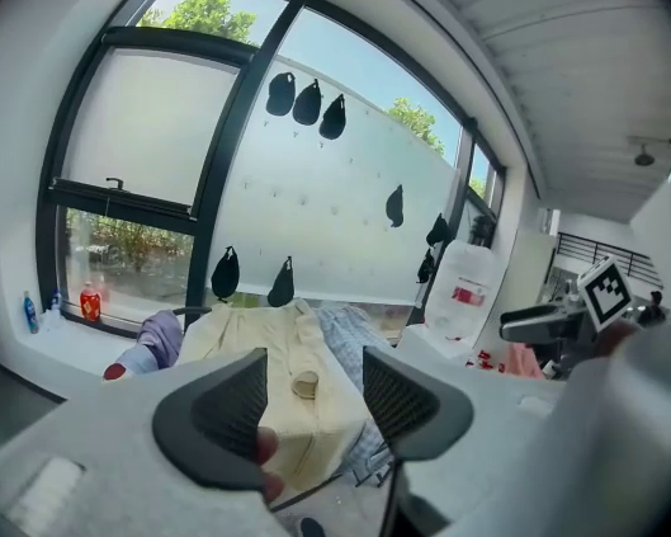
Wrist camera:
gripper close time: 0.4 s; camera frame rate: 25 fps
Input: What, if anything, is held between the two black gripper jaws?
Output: Nothing
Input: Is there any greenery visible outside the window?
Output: Yes, there is
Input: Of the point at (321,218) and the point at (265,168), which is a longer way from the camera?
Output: The point at (321,218)
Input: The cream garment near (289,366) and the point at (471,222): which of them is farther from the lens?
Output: The point at (471,222)
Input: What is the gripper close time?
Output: 0.4 s
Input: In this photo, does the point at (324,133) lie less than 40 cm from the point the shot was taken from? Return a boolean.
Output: False
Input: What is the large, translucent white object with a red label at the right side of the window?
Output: A plastic jug
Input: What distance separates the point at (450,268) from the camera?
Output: Approximately 83.2 cm
